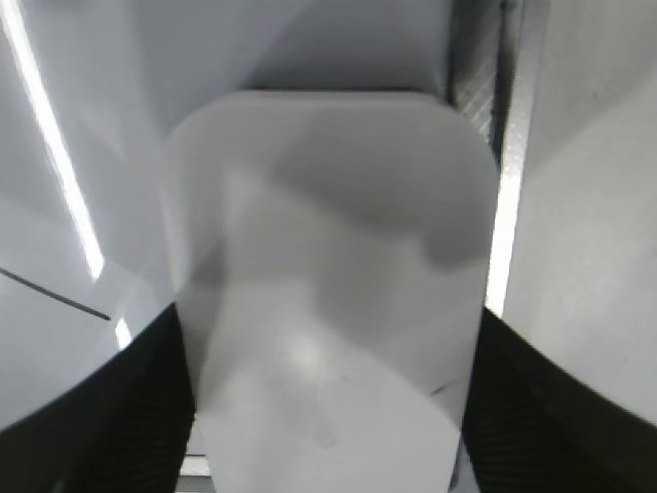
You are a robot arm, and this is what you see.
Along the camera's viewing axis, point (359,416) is 10.9 cm out.
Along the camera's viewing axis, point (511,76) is 10.5 cm out.
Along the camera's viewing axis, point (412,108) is 8.3 cm out.
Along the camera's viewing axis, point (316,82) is 10.6 cm out.
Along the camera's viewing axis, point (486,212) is 9.0 cm out.
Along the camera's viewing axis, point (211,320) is 10.1 cm out.
